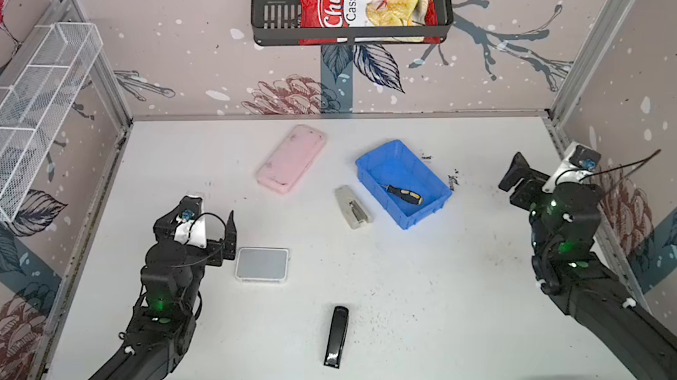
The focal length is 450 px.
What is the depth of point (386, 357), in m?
0.841
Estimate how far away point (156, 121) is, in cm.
125.7
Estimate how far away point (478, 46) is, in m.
1.125
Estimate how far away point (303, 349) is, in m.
0.846
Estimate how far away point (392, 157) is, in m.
1.124
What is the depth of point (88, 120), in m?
1.126
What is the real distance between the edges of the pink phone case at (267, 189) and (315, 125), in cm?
22.4
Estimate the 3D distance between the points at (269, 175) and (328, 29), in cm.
37.8
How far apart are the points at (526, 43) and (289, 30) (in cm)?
58.9
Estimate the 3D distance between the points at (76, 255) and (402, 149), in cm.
79.3
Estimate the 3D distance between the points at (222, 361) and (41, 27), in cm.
73.9
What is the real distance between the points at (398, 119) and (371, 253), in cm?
43.4
